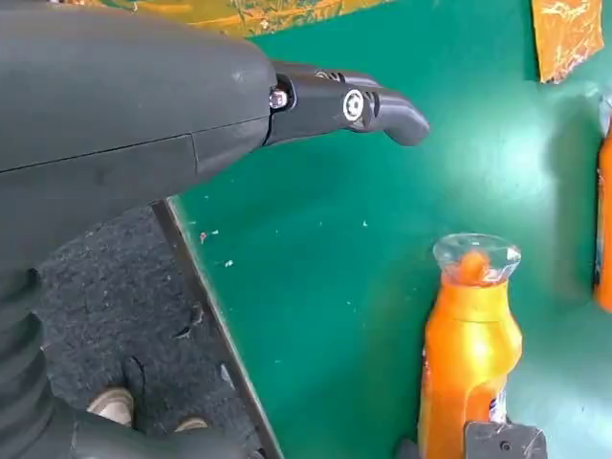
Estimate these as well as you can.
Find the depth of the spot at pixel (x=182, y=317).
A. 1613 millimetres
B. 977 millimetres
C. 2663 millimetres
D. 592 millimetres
B
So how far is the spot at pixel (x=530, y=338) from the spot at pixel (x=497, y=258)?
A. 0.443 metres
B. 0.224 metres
B
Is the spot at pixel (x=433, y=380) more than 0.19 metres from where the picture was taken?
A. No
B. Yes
B
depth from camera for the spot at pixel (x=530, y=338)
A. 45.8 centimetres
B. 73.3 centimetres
A
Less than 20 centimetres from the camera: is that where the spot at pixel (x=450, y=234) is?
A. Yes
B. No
B
